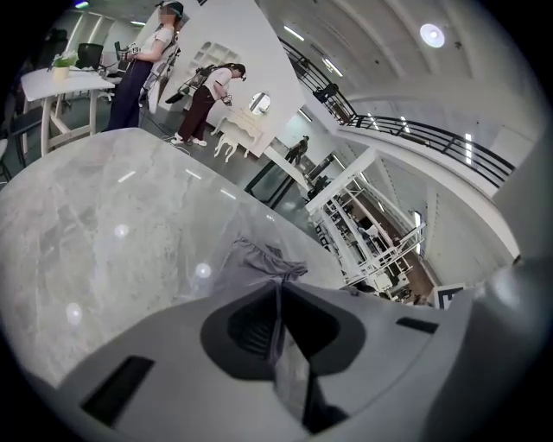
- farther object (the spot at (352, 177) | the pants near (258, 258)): the spot at (352, 177)
